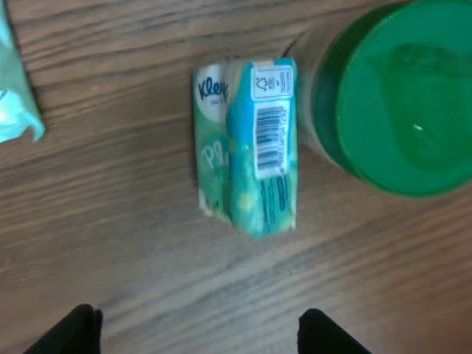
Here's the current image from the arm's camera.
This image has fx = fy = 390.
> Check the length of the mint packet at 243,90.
7.1 cm
